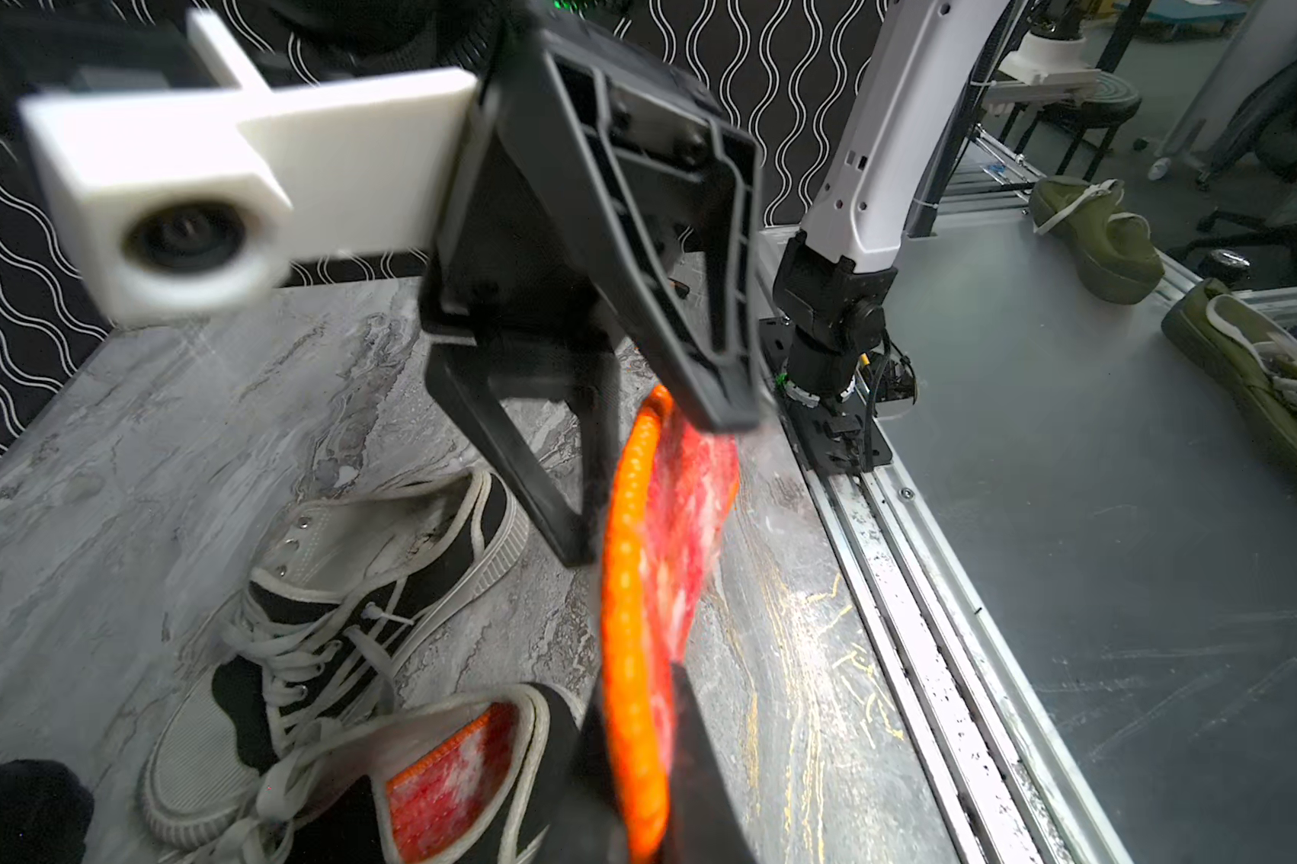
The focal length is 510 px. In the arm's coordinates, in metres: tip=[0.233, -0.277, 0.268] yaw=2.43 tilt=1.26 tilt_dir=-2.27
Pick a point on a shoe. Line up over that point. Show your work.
Shoe: pixel (435, 559)
Spot straight below the gripper: (650, 692)
Offset right in the image ≈ -0.136 m
Offset up in the image ≈ 0.127 m
Image right, in the arm's axes = (cos(yaw), sin(yaw)) = (cos(2.43), sin(2.43)) = (-0.757, 0.653)
Image up, in the arm's axes = (-sin(yaw), cos(yaw)) = (-0.653, -0.757)
Move = offset right * image right + offset up * image up = -0.136 * (-0.757, 0.653) + 0.127 * (-0.653, -0.757) = (0.020, -0.185) m
Goal = tip + move = (0.233, -0.277) + (0.020, -0.185) = (0.253, -0.462) m
Distance to move = sqrt(0.020^2 + (-0.185)^2) = 0.186 m
Lined up before the move (within 0.02 m)? 0.186 >= 0.02, so no
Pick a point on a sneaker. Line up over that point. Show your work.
Sneaker: pixel (414, 798)
Spot straight below the gripper: (650, 692)
Offset right in the image ≈ -0.131 m
Offset up in the image ≈ 0.022 m, after correcting for the viewing angle (in raw pixels, the point is below the landing spot)
Image right, in the arm's axes = (cos(yaw), sin(yaw)) = (cos(2.43), sin(2.43)) = (-0.757, 0.653)
Image up, in the arm's axes = (-sin(yaw), cos(yaw)) = (-0.653, -0.757)
Move = offset right * image right + offset up * image up = -0.131 * (-0.757, 0.653) + 0.022 * (-0.653, -0.757) = (0.085, -0.102) m
Goal = tip + move = (0.233, -0.277) + (0.085, -0.102) = (0.318, -0.379) m
Distance to move = sqrt(0.085^2 + (-0.102)^2) = 0.133 m
Lined up before the move (within 0.02 m)? 0.133 >= 0.02, so no
